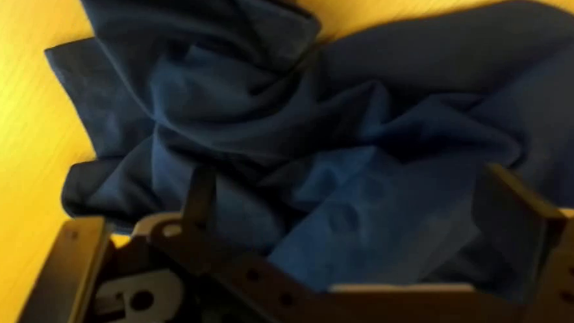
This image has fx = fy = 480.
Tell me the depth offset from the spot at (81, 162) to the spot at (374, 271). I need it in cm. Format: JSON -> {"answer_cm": -11.3}
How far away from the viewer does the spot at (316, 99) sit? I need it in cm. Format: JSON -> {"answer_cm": 25.8}
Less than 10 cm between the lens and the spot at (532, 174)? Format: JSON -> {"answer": false}
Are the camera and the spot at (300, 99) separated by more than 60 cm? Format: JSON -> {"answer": false}
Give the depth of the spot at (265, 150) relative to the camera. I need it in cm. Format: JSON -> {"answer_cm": 26.4}
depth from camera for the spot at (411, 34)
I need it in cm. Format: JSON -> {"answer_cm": 26.4}
